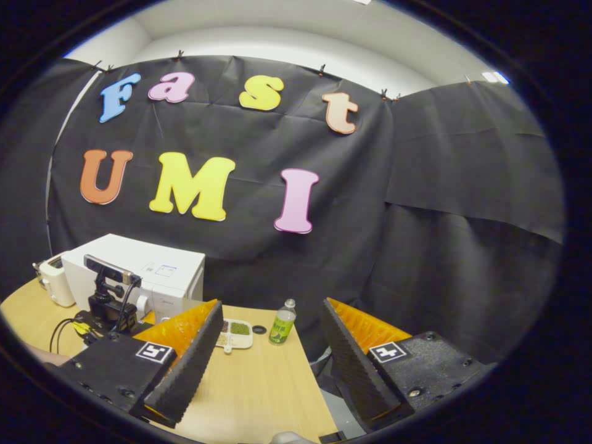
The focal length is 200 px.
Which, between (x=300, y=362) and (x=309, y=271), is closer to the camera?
(x=300, y=362)

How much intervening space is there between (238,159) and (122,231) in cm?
66.4

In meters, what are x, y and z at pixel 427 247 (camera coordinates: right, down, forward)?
(0.538, 0.110, 0.666)

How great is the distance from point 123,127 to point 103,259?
0.717m

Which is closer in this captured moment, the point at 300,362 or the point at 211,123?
the point at 300,362

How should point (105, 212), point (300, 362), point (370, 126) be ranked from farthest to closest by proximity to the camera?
1. point (370, 126)
2. point (105, 212)
3. point (300, 362)

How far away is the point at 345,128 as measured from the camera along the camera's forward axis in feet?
2.875

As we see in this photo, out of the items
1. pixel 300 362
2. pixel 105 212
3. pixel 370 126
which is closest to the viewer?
pixel 300 362

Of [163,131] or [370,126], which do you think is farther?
[370,126]

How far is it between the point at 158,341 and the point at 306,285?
90.1 cm

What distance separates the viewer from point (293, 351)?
0.508 metres

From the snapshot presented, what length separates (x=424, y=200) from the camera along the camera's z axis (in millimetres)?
718

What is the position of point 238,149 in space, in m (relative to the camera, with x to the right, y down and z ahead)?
(-0.237, -0.360, 0.786)

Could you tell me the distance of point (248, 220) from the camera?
82.1cm

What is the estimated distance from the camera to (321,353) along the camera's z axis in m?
1.064

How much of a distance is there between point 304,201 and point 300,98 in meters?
0.601

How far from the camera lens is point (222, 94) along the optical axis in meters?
0.711

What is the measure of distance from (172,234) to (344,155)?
34.87 inches

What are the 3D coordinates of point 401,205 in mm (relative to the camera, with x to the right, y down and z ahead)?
(510, -89, 853)

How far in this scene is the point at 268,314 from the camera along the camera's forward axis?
27.49 inches

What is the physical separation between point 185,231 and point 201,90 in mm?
785

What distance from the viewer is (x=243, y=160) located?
797 millimetres

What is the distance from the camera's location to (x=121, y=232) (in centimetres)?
64.8
